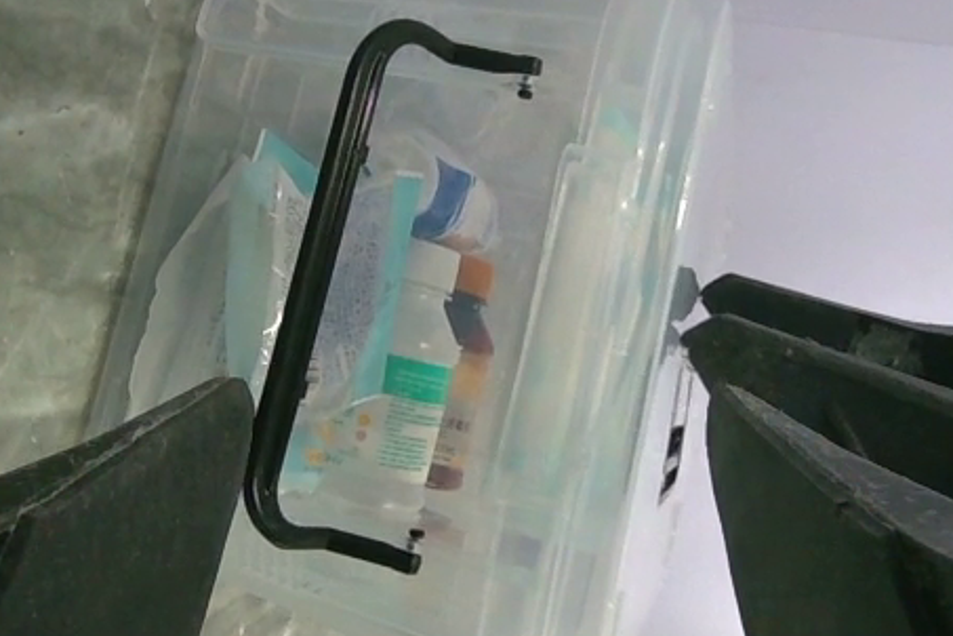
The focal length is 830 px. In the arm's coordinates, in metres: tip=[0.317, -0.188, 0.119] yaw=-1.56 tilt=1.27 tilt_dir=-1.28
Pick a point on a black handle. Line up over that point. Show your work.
Black handle: at (346, 154)
Spot straight below the gripper: (24, 298)
Gap right in the picture ~ 0.018 m
Gap up in the picture ~ 0.036 m
Picture right, in the arm's axes = (cos(yaw), sin(yaw)) = (cos(-1.56), sin(-1.56)) = (0.011, -1.000)
Picture up, in the arm's axes = (-sin(yaw), cos(yaw)) = (1.000, 0.011)
Move = gap right * picture right + gap up * picture up = 0.018 * (0.011, -1.000) + 0.036 * (1.000, 0.011) = (0.036, -0.018) m
New position = tip + move = (0.317, -0.188) + (0.036, -0.018) = (0.353, -0.206) m
Length of the move = sqrt(0.036**2 + (-0.018)**2) = 0.040 m
Lined up already (within 0.02 m)? 0.040 >= 0.02, so no
